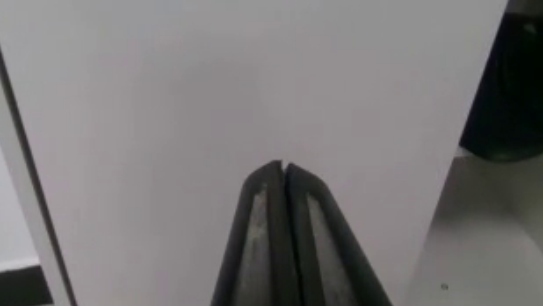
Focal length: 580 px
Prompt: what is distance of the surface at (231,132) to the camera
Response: 14 in.

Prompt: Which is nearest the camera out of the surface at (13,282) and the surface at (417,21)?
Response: The surface at (417,21).

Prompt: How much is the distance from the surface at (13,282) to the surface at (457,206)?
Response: 25 in.

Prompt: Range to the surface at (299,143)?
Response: 15 in.

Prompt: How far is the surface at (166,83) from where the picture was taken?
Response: 13 in.

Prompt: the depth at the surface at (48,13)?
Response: 11 in.

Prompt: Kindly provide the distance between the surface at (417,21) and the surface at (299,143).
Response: 4 in.

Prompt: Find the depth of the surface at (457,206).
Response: 32 in.

